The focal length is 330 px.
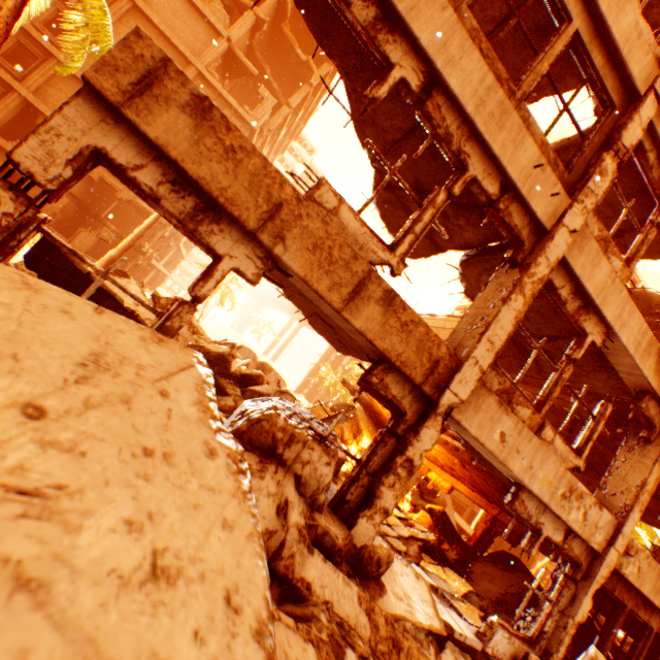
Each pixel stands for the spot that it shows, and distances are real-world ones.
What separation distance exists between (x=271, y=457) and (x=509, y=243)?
437 centimetres

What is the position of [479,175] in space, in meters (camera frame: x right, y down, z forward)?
(1.98, -2.05, 4.39)

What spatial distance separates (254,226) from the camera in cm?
331

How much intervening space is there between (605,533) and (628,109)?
727cm

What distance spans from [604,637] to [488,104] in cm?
992

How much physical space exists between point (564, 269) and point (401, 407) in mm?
3472

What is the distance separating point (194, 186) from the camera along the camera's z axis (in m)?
3.20

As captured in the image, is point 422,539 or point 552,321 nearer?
point 552,321

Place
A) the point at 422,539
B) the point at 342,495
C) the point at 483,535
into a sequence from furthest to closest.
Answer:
1. the point at 483,535
2. the point at 422,539
3. the point at 342,495

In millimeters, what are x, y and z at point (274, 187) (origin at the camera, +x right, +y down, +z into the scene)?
(-560, -1451, 3352)

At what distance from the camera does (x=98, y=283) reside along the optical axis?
3035mm

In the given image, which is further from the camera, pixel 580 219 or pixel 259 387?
pixel 259 387

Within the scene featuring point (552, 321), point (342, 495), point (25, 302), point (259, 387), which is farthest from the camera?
point (259, 387)

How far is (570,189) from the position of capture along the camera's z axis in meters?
5.09

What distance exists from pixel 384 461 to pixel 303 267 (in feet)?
8.64

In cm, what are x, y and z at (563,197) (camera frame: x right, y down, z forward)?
(345, -195, 487)

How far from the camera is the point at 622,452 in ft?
22.0

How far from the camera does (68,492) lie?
1.27 metres

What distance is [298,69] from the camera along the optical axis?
98.3 feet

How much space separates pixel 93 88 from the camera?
2.76 meters

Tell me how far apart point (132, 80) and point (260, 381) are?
280 inches

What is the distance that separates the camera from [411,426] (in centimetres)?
432

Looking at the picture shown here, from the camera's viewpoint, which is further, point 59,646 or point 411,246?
point 411,246
